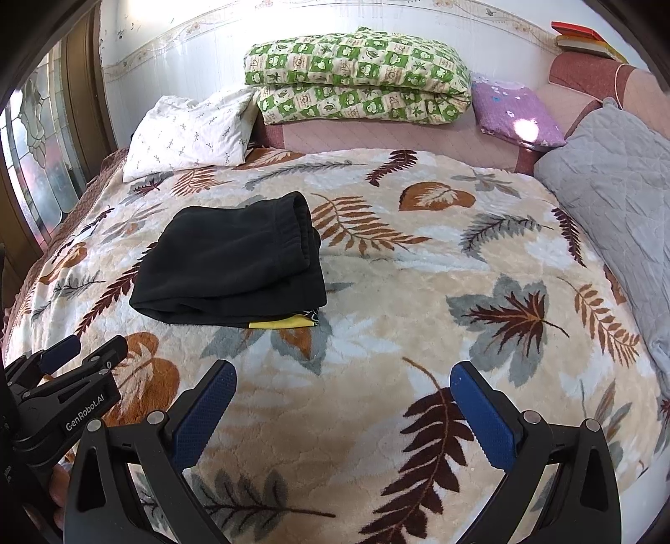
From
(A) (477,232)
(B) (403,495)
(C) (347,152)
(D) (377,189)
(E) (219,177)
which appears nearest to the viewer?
(B) (403,495)

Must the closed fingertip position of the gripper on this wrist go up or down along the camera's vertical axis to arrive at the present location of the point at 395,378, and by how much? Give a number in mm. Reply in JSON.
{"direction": "down", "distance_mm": 33}

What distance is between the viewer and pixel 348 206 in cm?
36.9

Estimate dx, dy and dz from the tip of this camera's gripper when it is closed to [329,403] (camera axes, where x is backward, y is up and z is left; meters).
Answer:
(-0.046, -0.047, 0.010)

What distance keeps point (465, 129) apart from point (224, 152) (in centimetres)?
57.0

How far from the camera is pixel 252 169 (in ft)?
1.638

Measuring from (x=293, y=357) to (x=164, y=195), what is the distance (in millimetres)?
497

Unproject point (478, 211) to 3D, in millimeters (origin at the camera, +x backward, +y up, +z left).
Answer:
(-366, 125, -222)

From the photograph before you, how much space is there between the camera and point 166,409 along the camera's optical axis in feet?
0.514

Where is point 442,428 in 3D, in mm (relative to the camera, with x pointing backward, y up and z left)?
(-157, -102, -73)

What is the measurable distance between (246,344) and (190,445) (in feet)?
0.491

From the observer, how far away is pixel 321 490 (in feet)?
0.428

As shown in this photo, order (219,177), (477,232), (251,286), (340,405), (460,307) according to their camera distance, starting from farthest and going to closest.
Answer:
(219,177) → (477,232) → (460,307) → (251,286) → (340,405)

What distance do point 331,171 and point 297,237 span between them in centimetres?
32.3

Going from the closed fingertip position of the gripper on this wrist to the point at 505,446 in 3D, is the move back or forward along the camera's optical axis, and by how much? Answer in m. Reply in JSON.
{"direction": "back", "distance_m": 0.072}

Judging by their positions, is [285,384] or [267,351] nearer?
[285,384]

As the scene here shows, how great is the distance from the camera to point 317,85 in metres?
0.426

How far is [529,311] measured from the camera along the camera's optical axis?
0.229 meters

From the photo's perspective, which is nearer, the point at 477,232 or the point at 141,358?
the point at 141,358

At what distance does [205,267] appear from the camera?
8.43 inches

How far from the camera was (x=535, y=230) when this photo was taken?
33.3cm

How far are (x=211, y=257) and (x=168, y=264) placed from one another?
4.8 centimetres

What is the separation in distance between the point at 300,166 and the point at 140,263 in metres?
0.365

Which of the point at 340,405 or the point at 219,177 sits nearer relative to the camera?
the point at 340,405

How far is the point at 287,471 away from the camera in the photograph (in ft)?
0.453

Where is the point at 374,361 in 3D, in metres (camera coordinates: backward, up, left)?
(-0.201, -0.059, -0.026)

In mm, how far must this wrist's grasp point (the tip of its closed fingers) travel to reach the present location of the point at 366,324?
101
